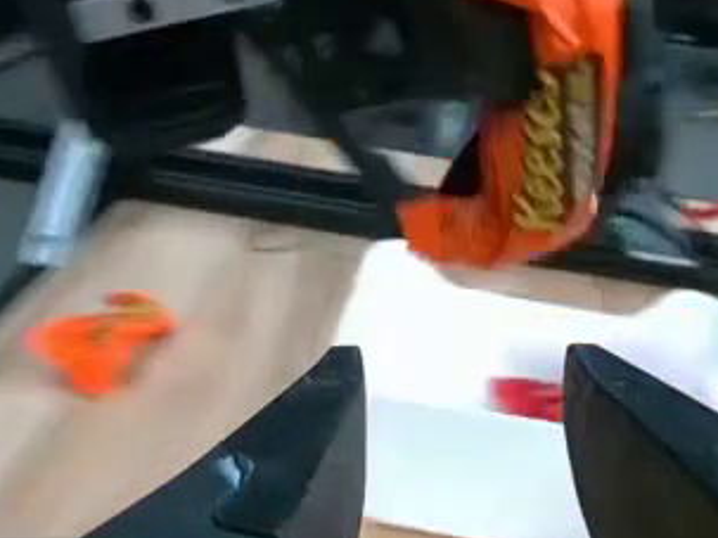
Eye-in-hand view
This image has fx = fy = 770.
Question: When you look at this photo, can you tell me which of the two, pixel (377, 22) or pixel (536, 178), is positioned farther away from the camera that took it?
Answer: The farther one is pixel (377, 22).

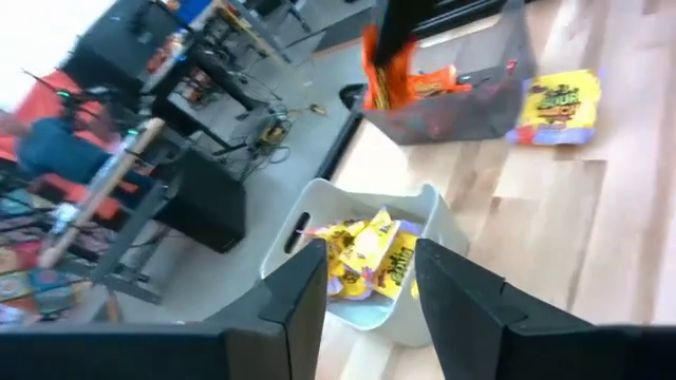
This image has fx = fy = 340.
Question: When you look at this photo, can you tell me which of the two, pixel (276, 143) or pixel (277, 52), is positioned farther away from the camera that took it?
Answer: The farther one is pixel (277, 52).

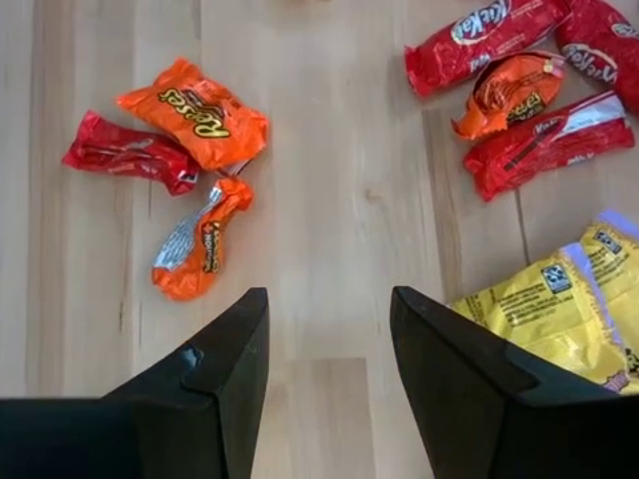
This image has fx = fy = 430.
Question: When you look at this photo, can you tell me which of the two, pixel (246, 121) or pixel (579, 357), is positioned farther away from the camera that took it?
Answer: The farther one is pixel (246, 121).

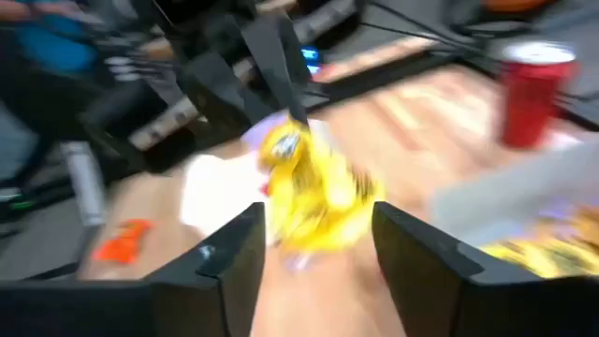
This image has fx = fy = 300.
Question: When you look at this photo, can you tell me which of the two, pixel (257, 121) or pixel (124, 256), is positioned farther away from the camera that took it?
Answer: The farther one is pixel (124, 256).

